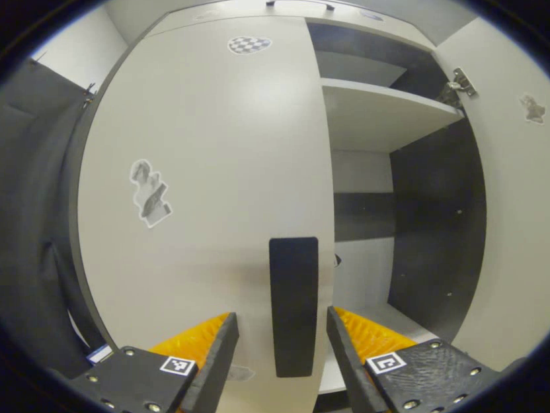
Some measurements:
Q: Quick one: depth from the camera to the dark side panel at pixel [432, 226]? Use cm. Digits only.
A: 31.9
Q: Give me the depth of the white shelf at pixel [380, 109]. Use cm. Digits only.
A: 24.6
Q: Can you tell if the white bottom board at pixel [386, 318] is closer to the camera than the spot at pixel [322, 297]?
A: No
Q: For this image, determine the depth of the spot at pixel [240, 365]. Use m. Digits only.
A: 0.151
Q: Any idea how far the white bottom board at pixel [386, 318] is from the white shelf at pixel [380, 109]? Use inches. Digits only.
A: 19.6
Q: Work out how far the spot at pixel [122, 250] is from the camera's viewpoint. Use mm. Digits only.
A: 153
